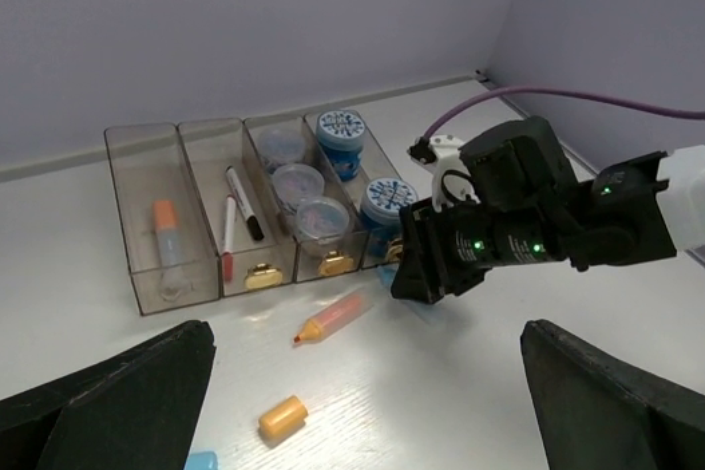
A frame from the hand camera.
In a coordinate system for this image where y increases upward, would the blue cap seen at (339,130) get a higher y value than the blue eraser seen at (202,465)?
yes

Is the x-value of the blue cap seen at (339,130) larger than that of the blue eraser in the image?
yes

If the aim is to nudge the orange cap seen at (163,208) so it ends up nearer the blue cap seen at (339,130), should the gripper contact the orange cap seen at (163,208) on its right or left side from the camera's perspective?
left

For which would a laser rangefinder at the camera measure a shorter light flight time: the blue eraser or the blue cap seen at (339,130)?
the blue eraser

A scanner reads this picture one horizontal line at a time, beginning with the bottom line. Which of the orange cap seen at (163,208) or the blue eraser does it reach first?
the blue eraser

